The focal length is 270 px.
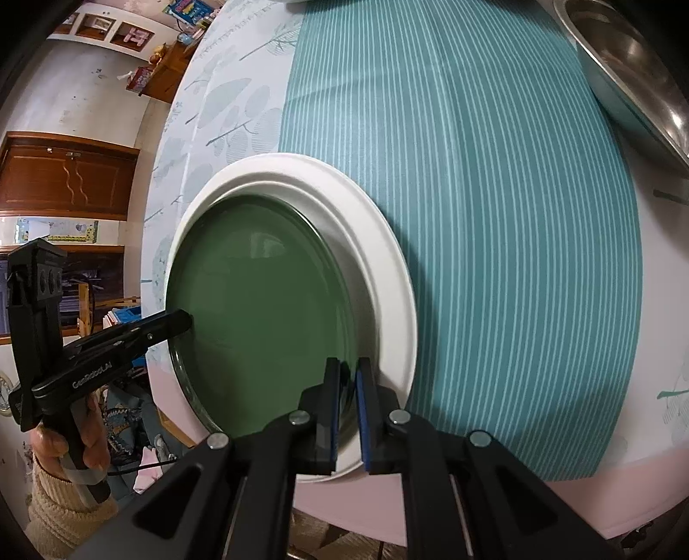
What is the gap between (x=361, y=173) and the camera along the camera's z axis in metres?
0.14

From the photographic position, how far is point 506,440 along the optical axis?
0.352ft

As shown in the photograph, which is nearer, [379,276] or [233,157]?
[379,276]

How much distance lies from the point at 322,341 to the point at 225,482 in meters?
0.08

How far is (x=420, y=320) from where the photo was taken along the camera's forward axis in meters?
0.13

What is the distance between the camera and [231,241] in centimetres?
14.9

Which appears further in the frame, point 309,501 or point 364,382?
point 309,501

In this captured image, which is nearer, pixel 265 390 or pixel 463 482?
pixel 463 482

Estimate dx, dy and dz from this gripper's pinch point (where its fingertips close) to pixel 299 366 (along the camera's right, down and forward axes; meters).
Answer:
(-0.025, -0.001, 0.000)

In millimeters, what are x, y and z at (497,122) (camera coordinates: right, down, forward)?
(81, -93, 100)

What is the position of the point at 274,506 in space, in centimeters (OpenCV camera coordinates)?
(-1.5, 4.4, 4.1)

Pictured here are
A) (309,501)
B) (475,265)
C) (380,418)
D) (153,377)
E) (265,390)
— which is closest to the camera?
(380,418)

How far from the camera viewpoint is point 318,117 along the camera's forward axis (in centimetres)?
14.7

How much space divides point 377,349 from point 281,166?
4.48 inches

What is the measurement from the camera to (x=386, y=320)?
0.12 m

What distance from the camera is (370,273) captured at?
0.12 meters

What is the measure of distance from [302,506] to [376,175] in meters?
0.26

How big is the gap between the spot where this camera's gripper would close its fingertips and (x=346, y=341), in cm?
2.6

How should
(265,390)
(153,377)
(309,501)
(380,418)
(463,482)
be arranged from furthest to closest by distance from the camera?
(153,377) > (309,501) > (265,390) > (380,418) > (463,482)

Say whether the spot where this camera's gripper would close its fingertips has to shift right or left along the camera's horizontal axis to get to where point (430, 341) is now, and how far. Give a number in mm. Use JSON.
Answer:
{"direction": "right", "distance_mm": 41}

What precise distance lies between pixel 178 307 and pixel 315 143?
6.37 inches

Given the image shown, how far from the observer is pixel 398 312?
0.11m

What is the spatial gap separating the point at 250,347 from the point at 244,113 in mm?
198

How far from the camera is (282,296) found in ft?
0.43

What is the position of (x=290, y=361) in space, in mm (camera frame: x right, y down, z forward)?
(-29, 34, 132)

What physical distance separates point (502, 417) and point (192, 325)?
8.52 inches

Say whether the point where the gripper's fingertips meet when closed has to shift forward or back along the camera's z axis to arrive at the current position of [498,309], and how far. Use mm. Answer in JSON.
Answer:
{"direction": "back", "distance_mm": 19}
